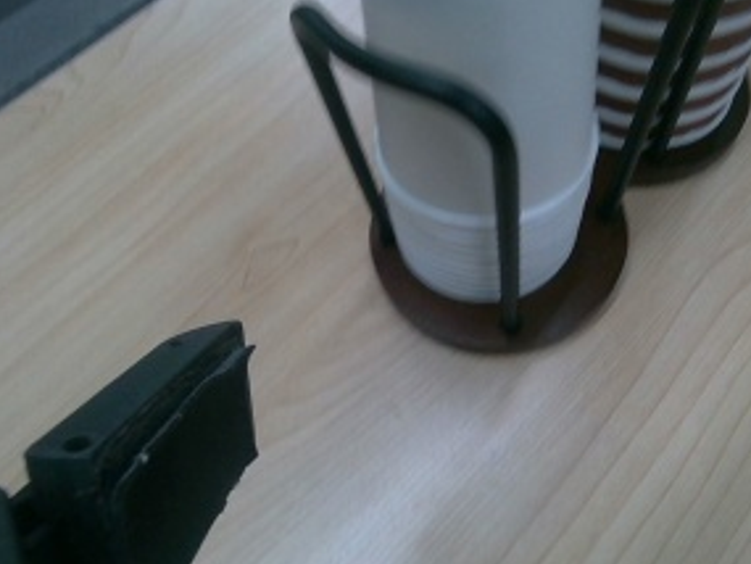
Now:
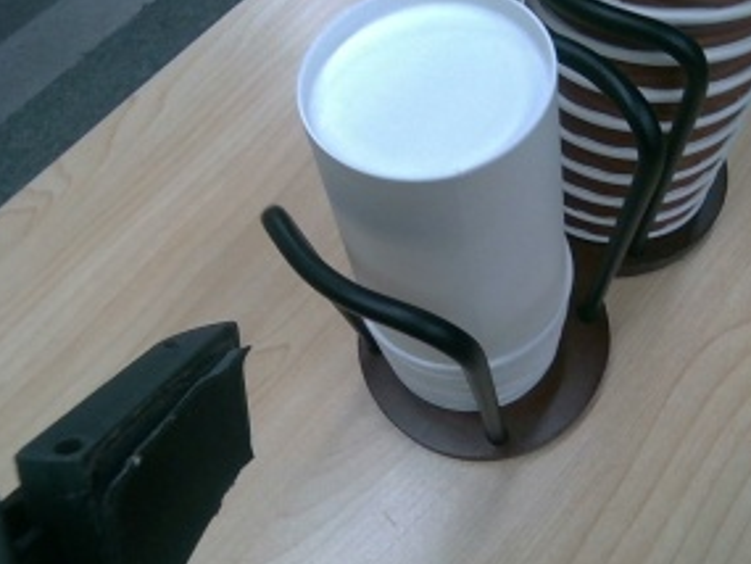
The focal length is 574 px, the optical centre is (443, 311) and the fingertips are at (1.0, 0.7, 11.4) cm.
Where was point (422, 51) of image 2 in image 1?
out of view
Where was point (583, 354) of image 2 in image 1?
[599, 254]
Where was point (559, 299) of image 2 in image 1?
[585, 161]
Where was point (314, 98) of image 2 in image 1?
out of view
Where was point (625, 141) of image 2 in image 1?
[659, 8]
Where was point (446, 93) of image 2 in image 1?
out of view
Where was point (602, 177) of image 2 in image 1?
[630, 61]
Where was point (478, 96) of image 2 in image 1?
out of view
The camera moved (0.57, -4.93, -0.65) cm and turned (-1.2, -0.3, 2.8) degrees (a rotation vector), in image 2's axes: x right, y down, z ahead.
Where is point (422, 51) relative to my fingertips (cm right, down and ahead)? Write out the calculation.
Same point in image 1: out of view, so can't triangulate
Depth ≈ 13.1 cm
Right of the camera = (x - centre x) × depth / focal length = (422 - 443) × 13.1 / 574 = -0.5 cm
Down from the camera = (y - centre y) × depth / focal length = (51 - 311) × 13.1 / 574 = -5.9 cm
From the fingertips = (right, down, depth) - fingertips = (-0.5, -5.9, 13.1) - (1.0, 0.7, 11.4) = (-1.5, -6.6, 1.7) cm
Between the fingers? no
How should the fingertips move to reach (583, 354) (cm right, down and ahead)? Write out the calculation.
Same point in image 1: (599, 254)
Lens distortion: small
Without the rotation = (599, 254) rotated by (1.2, 0.3, -2.8) degrees = (599, 234)
Shift in y = 234 - 354 = -120 px
Pixels from centre = 234 - 311 = -77 px
Depth = (focal length × move down - pixels from centre × move ahead) / shift = (574 × (-4.93) - (-77) × (-0.65)) / (-120) = (-2829.82 - 50.05) / (-120) = -2879.87 / (-120) = 24.0 cm
Right of the camera = (x - centre x) × depth / focal length = (583 - 443) × 24.0 / 574 = 5.9 cm
Down from the camera = (y - centre y) × depth / focal length = (354 - 311) × 24.0 / 574 = 1.8 cm
From the fingertips = (right, down, depth) - fingertips = (5.9, 1.8, 24.0) - (1.0, 0.7, 11.4) = (4.9, 1.1, 12.6) cm
Between the fingers? no
